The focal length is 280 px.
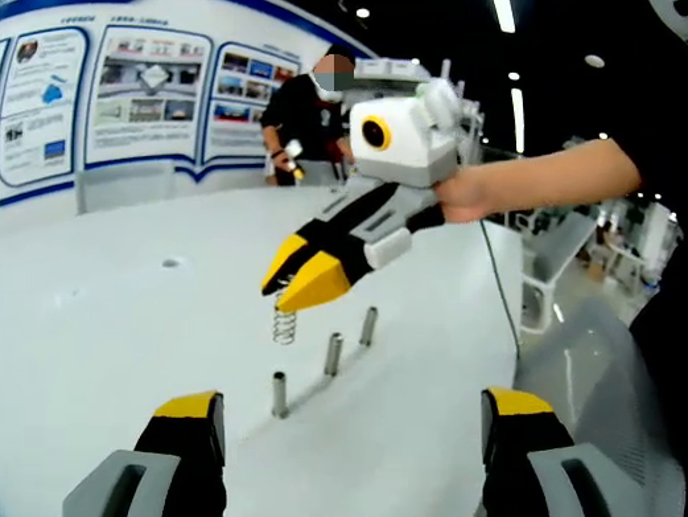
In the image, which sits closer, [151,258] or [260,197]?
[151,258]

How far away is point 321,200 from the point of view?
1.223m

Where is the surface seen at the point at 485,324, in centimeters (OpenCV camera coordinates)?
(25.9, 12.1, 45.8)

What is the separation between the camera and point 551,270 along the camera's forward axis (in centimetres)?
96.1

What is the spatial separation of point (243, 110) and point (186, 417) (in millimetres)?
2615

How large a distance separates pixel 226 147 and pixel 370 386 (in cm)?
242.4

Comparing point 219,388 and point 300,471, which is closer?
point 300,471

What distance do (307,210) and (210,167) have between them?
162.6cm

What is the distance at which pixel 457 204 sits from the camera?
8.97 inches

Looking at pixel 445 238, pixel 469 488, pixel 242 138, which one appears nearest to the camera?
pixel 469 488

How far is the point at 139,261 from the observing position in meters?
0.457

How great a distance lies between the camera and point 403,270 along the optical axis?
0.634m

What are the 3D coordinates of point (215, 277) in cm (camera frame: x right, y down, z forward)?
(-23.1, 3.3, 46.8)

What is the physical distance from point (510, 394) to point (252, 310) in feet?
1.228

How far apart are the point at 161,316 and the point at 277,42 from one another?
9.068 ft

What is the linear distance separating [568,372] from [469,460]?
17.7cm

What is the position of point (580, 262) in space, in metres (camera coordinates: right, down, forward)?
(4.029, 0.048, 3.523)

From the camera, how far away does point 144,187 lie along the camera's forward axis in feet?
2.752

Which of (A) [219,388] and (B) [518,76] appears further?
(B) [518,76]

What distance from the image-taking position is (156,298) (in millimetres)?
369

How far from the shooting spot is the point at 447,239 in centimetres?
96.8

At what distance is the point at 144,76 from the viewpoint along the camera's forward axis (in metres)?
1.296

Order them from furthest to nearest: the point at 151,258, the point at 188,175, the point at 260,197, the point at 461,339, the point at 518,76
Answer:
the point at 518,76 → the point at 188,175 → the point at 260,197 → the point at 151,258 → the point at 461,339
